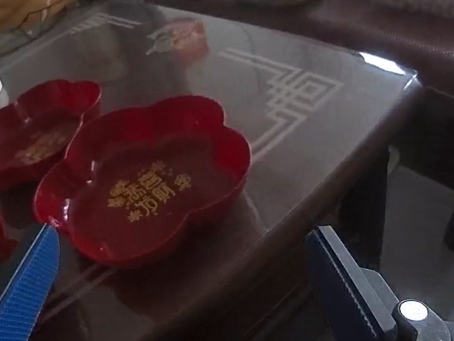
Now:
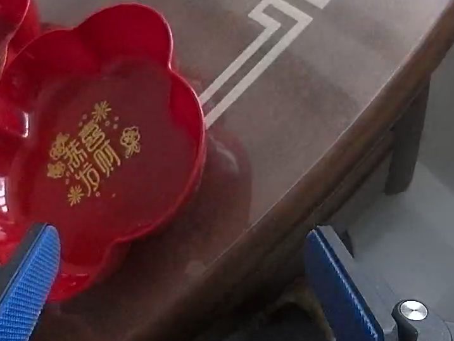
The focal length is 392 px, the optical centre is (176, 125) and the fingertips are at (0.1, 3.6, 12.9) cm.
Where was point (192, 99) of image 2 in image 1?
[243, 145]
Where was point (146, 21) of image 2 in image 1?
[205, 106]
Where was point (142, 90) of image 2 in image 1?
[191, 154]
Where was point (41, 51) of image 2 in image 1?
[114, 121]
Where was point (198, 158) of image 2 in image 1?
[240, 183]
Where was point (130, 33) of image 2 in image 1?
[189, 115]
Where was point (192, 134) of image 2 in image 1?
[237, 170]
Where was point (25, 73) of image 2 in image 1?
[99, 134]
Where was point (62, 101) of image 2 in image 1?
[123, 160]
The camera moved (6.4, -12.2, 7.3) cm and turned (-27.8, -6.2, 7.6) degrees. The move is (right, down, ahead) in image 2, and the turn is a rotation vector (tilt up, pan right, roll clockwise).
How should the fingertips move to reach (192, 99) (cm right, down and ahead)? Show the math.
In image 1: (243, 145)
Lens distortion: small
With the camera's turn undone = (243, 145) rotated by (27.8, 6.2, -7.6) degrees = (287, -73)
Disparity in y = -73 - 99 = -172 px
Pixels from centre = -73 - 125 = -198 px
Depth = (focal length * move down - pixels from centre * move ahead) / disparity = (392 * (-12.2) - (-198) * 7.3) / (-172) = (-4782.4 - (-1445.4)) / (-172) = -3337 / (-172) = 19.4 cm
Right of the camera = (x - centre x) * depth / focal length = (192 - 176) * 19.4 / 392 = 0.8 cm
Down from the camera = (y - centre y) * depth / focal length = (99 - 125) * 19.4 / 392 = -1.3 cm
From the fingertips = (right, down, depth) - fingertips = (0.8, -1.3, 19.4) - (0.1, 3.6, 12.9) = (0.7, -4.9, 6.5) cm
Would the fingertips close on that exact spot? no
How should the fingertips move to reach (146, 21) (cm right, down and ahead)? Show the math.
In image 1: (205, 106)
Lens distortion: small
With the camera's turn undone = (205, 106) rotated by (27.8, 6.2, -7.6) degrees = (240, -116)
Disparity in y = -116 - 21 = -137 px
Pixels from centre = -116 - 125 = -241 px
Depth = (focal length * move down - pixels from centre * move ahead) / disparity = (392 * (-12.2) - (-241) * 7.3) / (-137) = (-4782.4 - (-1759.3)) / (-137) = -3023.1 / (-137) = 22.1 cm
Right of the camera ≈ -1.7 cm
Down from the camera ≈ -6.0 cm
From the fingertips = (right, down, depth) - fingertips = (-1.7, -6.0, 22.1) - (0.1, 3.6, 12.9) = (-1.8, -9.6, 9.2) cm
Would the fingertips close on that exact spot? no
